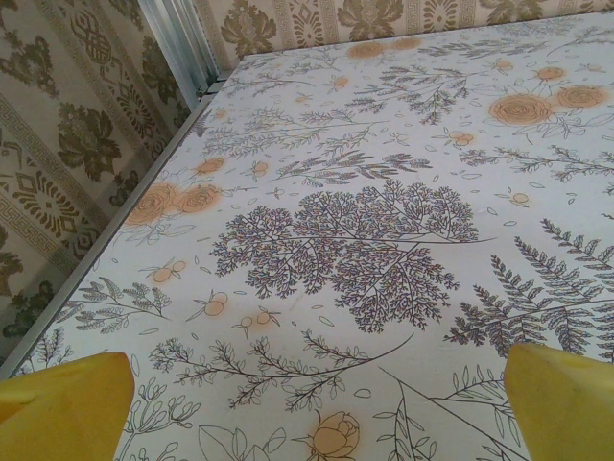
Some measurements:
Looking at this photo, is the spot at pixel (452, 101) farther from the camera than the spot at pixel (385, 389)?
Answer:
yes
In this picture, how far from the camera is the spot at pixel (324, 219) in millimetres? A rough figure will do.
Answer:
233 millimetres
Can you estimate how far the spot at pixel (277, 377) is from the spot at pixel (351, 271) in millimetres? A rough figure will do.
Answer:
67 millimetres
